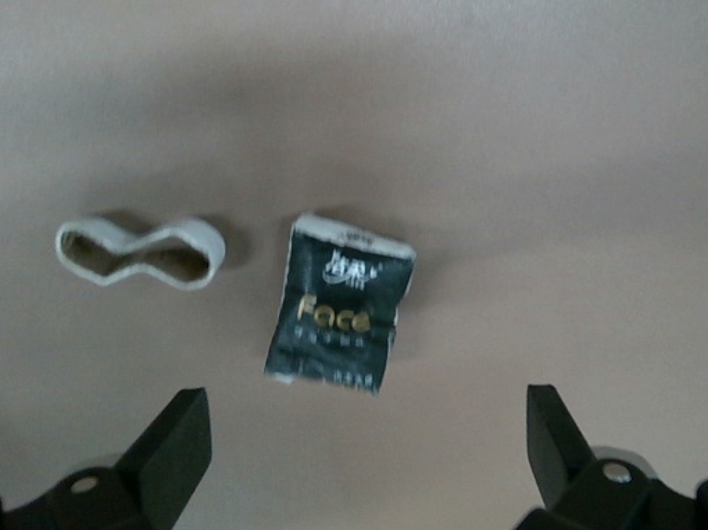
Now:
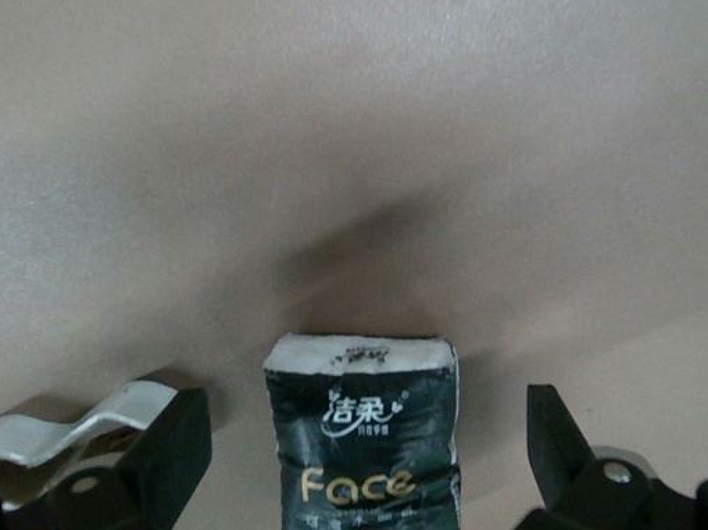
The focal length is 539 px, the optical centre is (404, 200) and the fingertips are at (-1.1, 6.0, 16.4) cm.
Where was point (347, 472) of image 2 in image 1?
[331, 305]
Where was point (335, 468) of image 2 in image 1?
[324, 301]
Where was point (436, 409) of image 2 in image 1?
[396, 283]
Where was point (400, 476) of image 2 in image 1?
[362, 318]
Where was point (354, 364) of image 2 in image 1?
[352, 241]
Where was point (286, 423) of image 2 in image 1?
[299, 266]
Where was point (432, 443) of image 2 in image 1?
[387, 303]
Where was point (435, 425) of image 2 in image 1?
[392, 292]
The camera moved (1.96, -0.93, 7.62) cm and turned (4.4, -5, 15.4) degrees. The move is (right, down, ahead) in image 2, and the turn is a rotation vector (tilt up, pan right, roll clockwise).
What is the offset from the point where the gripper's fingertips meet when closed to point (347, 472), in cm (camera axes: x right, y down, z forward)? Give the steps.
Same point in image 1: (331, 305)
Lens distortion: small
With the camera's turn undone = (331, 305) rotated by (-4.4, 5, -15.4) degrees = (413, 357)
Parallax in y = 357 - 472 = -115 px
Pixels from centre = 357 - 200 = 157 px
Depth = (focal length * move down - pixels from centre * move ahead) / parallax = (539 * (-0.93) - 157 * 7.62) / (-115) = (-501.27 - 1196.34) / (-115) = -1697.61 / (-115) = 14.8 cm
Right of the camera = (x - centre x) * depth / focal length = (347 - 404) * 14.8 / 539 = -1.6 cm
Down from the camera = (y - centre y) * depth / focal length = (472 - 200) * 14.8 / 539 = 7.5 cm
Offset = (right, down, depth) - fingertips = (-1.6, 7.5, 14.8) - (-1.1, 6.0, 16.4) = (-0.5, 1.5, -1.6) cm
Is that point where the fingertips would close? maybe
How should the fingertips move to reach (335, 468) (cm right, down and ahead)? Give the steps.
Same point in image 1: (324, 301)
Lens distortion: small
With the camera's turn undone = (324, 301) rotated by (-4.4, 5, -15.4) degrees = (406, 355)
Parallax in y = 355 - 468 = -113 px
Pixels from centre = 355 - 200 = 155 px
Depth = (focal length * move down - pixels from centre * move ahead) / parallax = (539 * (-0.93) - 155 * 7.62) / (-113) = (-501.27 - 1181.1) / (-113) = -1682.37 / (-113) = 14.9 cm
Right of the camera = (x - centre x) * depth / focal length = (335 - 404) * 14.9 / 539 = -1.9 cm
Down from the camera = (y - centre y) * depth / focal length = (468 - 200) * 14.9 / 539 = 7.4 cm
Offset = (right, down, depth) - fingertips = (-1.9, 7.4, 14.9) - (-1.1, 6.0, 16.4) = (-0.8, 1.4, -1.5) cm
Is that point where the fingertips would close? maybe
